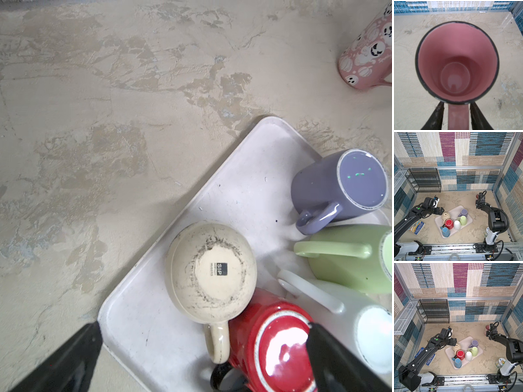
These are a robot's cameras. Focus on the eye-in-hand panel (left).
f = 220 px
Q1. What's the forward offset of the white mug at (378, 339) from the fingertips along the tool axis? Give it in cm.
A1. 6.1 centimetres

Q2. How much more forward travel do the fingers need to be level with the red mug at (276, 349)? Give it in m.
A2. 0.057 metres

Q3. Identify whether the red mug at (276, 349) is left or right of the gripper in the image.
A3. right

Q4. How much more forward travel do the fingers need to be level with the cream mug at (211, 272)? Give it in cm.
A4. 8.9 centimetres

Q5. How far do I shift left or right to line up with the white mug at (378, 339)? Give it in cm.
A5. 16.5 centimetres right

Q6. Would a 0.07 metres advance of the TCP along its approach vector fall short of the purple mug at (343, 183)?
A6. yes

